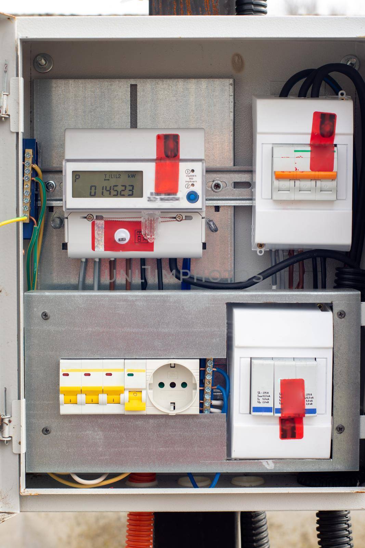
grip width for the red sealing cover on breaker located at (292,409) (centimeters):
3.0
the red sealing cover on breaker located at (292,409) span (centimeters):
7.7
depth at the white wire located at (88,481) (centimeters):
98.9
